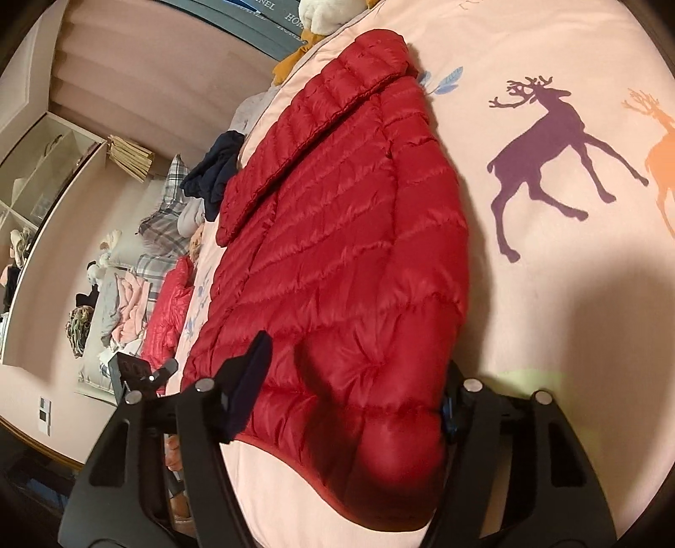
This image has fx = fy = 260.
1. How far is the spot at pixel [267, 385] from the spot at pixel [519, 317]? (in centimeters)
14cm.
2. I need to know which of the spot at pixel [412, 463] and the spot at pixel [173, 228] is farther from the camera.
The spot at pixel [173, 228].
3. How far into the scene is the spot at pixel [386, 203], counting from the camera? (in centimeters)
14cm.
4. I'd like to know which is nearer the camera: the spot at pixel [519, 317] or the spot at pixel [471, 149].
The spot at pixel [519, 317].
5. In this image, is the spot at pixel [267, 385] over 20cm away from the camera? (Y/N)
N.
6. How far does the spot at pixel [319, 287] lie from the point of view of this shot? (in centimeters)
14cm.
